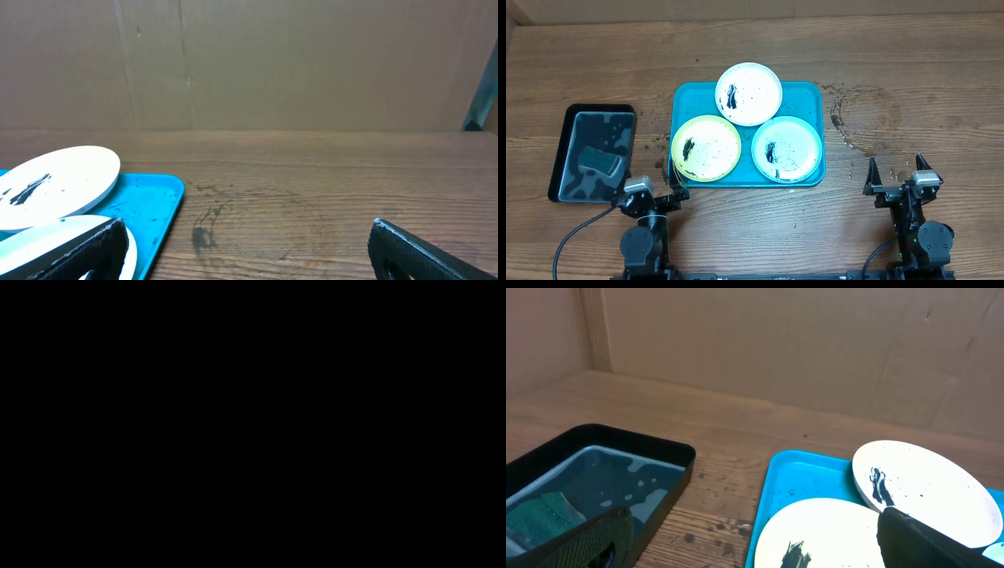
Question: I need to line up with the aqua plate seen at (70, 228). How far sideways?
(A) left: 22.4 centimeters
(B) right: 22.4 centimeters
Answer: A

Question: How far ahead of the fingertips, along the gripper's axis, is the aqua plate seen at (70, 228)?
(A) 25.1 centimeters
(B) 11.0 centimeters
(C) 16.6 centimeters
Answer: C

